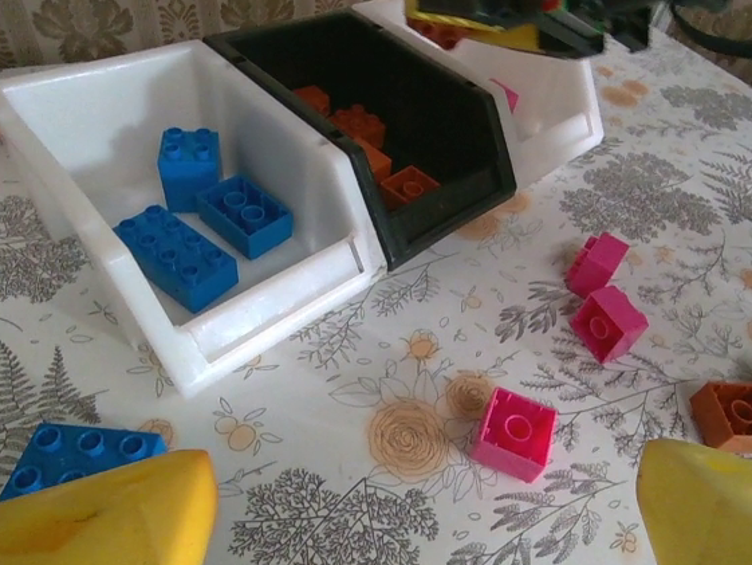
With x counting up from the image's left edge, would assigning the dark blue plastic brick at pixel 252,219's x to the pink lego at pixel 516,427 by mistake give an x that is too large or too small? too small
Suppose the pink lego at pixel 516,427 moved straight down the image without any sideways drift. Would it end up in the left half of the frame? no
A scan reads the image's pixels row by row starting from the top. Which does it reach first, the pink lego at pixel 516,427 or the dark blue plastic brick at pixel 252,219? the dark blue plastic brick
